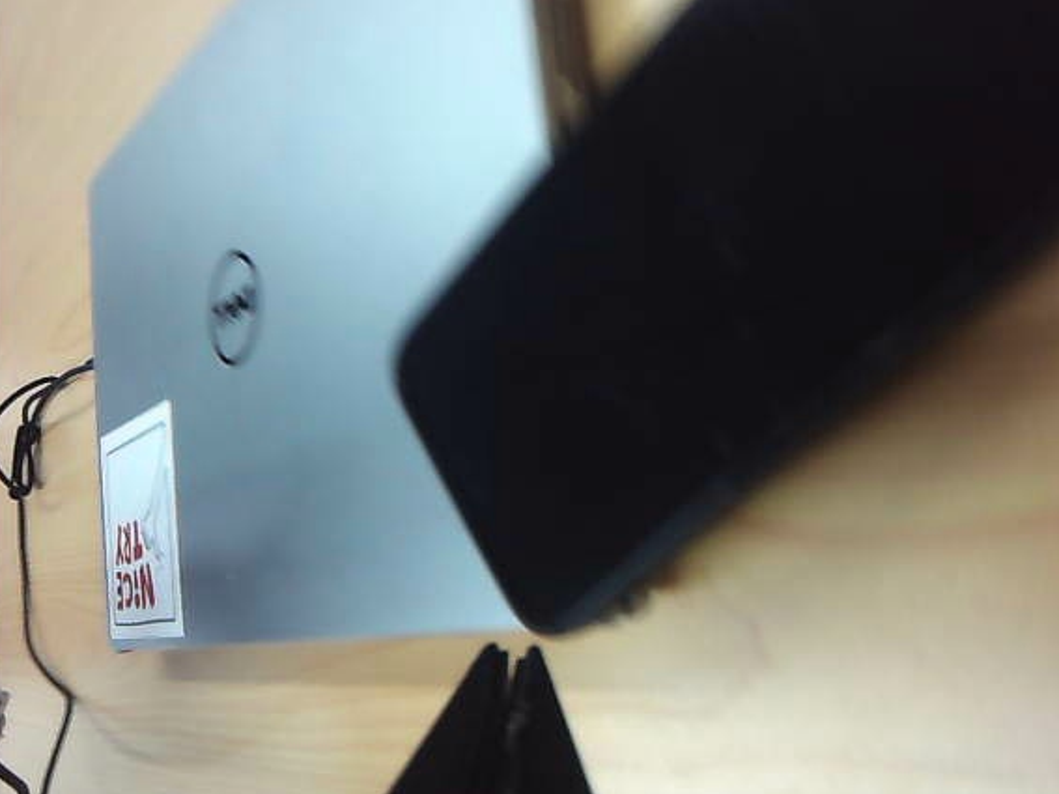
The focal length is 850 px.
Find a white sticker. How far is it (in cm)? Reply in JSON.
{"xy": [139, 449], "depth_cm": 35.9}
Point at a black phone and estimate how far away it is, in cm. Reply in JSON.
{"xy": [893, 98], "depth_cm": 13.7}
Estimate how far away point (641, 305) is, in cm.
15.6
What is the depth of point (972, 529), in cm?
13.7
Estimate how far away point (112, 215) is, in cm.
39.5
